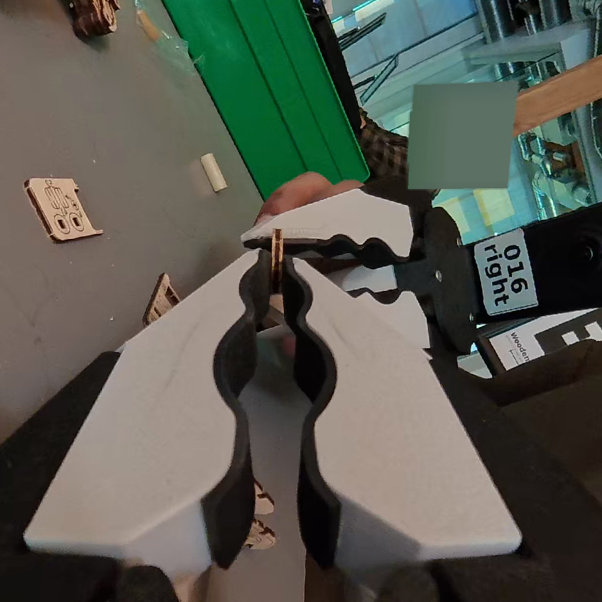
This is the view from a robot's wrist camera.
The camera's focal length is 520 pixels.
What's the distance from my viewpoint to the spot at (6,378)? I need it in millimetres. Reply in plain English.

The depth of the spot at (6,378) is 130 millimetres.

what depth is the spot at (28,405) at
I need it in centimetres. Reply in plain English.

The spot at (28,405) is at a depth of 13.3 centimetres.

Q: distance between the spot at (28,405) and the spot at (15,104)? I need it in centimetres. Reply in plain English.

The direct distance between the spot at (28,405) and the spot at (15,104) works out to 11.0 centimetres.

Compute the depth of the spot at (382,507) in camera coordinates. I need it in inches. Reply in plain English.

The camera sees the spot at (382,507) at a depth of 2.7 inches.

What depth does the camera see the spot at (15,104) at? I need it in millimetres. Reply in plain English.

The distance between the lens and the spot at (15,104) is 179 millimetres.

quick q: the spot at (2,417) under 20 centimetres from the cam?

yes

